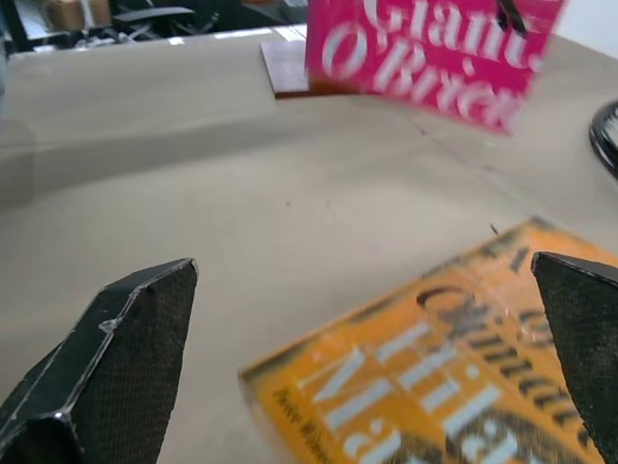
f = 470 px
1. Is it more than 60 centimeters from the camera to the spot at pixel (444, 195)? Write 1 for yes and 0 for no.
0
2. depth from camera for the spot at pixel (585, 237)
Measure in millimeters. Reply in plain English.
The distance between the lens and the spot at pixel (585, 237) is 335 millimeters.
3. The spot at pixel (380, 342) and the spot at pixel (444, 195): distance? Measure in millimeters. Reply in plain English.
The Euclidean distance from the spot at pixel (380, 342) to the spot at pixel (444, 195) measures 173 millimeters.
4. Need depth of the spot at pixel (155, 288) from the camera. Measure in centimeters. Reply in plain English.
The spot at pixel (155, 288) sits 8.1 centimeters from the camera.
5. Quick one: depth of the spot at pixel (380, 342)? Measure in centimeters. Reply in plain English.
The range from the camera to the spot at pixel (380, 342) is 24.4 centimeters.
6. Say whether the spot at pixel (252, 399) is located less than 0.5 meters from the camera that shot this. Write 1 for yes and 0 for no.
1
